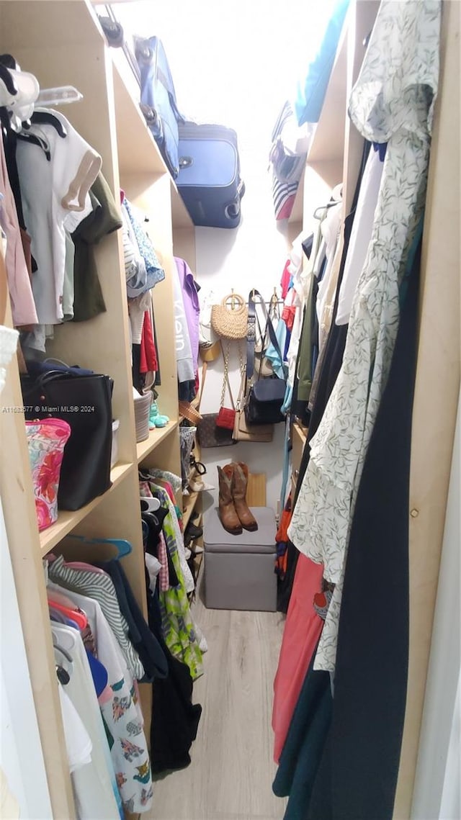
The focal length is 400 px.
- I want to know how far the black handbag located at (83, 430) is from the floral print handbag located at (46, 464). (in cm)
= 11.8
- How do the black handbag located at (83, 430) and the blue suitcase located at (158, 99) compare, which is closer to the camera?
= black handbag
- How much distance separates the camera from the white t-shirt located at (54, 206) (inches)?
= 32.7
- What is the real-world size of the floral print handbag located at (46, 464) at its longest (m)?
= 0.220
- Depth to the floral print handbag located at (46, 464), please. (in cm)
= 78.7
